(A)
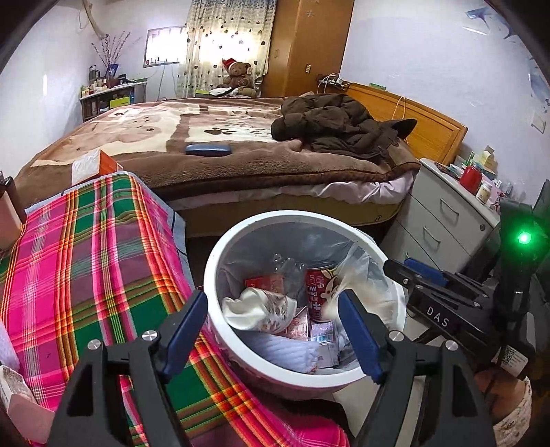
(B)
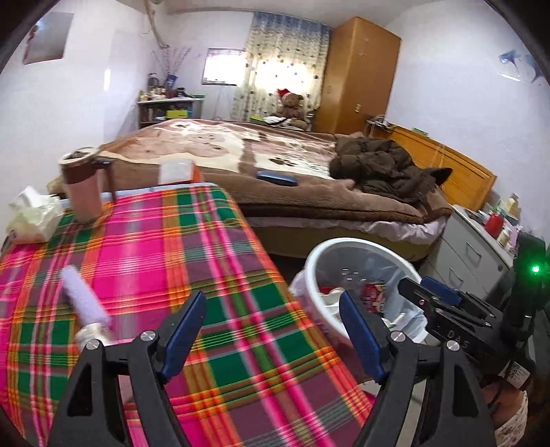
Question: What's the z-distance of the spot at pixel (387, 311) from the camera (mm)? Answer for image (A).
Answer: 226 mm

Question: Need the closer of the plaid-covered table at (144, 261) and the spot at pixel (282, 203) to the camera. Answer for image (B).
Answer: The plaid-covered table at (144, 261)

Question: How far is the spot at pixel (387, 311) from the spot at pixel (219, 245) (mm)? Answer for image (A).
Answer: 223 mm

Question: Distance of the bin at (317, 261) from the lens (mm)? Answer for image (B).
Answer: 343 mm

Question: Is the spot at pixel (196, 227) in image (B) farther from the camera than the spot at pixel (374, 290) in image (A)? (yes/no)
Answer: Yes

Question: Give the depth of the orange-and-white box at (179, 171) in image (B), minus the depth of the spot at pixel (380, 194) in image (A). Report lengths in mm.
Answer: -224 mm

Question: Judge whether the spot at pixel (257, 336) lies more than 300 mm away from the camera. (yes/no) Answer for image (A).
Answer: No

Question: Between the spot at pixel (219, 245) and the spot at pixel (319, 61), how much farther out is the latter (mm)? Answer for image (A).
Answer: 1185 mm

